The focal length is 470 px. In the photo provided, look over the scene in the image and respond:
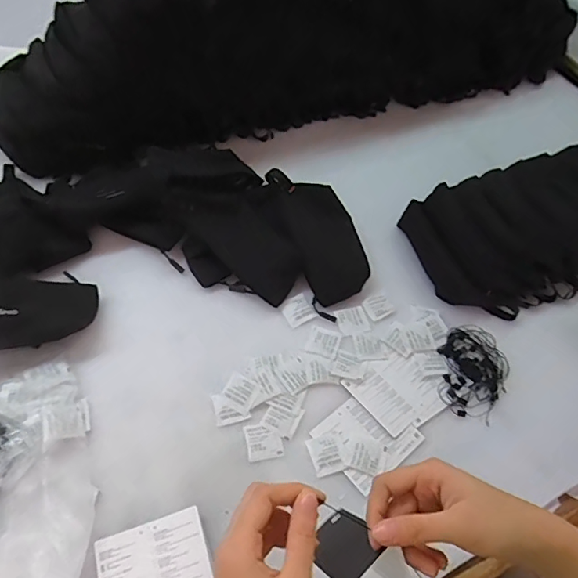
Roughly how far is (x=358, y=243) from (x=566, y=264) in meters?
0.303

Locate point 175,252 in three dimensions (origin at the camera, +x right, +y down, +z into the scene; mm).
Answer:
(-159, -51, 661)

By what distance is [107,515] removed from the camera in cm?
48.2

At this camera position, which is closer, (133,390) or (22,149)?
(133,390)

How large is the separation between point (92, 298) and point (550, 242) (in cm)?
63.0

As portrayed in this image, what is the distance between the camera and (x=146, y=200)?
26.03 inches

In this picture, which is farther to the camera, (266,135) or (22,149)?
(266,135)

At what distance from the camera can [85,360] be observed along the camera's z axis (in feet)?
1.877

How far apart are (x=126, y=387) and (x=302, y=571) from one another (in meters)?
0.341

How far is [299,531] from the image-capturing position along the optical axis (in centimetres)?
30.5

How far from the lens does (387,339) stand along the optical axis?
0.618 metres

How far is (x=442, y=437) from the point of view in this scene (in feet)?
1.811

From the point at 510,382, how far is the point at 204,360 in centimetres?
38.3

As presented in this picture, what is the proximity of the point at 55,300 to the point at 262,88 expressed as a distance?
1.543 feet

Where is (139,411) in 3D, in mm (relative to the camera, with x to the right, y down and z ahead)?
(-173, 142, 546)

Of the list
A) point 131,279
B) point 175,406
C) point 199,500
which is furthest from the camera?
point 131,279

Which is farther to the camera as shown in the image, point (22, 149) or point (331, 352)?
point (22, 149)

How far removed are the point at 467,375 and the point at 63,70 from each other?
67.8cm

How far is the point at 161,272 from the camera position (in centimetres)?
65.1

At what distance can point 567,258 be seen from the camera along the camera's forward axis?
2.229ft

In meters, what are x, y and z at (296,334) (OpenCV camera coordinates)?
(0.010, 0.059, 0.620)

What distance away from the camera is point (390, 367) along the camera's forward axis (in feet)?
1.962

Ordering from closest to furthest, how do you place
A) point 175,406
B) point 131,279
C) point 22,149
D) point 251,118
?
point 175,406 < point 131,279 < point 22,149 < point 251,118
